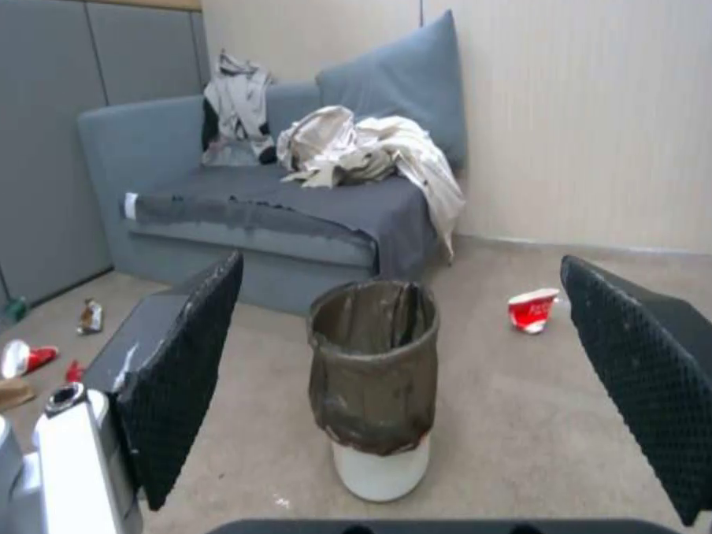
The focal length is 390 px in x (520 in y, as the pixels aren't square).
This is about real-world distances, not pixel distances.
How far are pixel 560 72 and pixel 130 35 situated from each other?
1957 mm

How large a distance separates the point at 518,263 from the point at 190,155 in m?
1.611

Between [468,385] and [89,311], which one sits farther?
[89,311]

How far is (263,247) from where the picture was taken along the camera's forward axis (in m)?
1.318

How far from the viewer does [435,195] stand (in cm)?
139.5

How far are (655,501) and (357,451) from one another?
1.724ft

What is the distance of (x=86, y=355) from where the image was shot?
1.305 metres

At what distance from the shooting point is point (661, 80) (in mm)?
1320

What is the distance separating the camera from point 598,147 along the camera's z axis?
145.6 cm

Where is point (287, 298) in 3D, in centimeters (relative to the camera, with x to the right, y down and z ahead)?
(-23.4, 8.6, 136.1)

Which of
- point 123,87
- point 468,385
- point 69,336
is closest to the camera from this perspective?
point 468,385

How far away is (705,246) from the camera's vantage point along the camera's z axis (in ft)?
4.533

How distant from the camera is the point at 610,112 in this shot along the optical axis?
1412 millimetres

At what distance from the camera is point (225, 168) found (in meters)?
1.913

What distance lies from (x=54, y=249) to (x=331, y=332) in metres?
1.578

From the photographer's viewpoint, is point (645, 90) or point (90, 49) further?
point (90, 49)

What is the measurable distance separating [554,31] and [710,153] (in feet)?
1.992

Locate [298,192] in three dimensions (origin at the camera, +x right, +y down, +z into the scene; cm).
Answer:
(-20.3, -19.7, 139.7)

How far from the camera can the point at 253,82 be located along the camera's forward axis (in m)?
1.930

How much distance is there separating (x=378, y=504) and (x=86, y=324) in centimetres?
127.0

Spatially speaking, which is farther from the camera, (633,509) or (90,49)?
(90,49)

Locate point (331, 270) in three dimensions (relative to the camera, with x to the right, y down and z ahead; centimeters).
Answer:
(-7.2, 1.1, 122.0)

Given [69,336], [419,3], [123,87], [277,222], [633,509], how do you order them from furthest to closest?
[123,87] → [419,3] → [69,336] → [277,222] → [633,509]
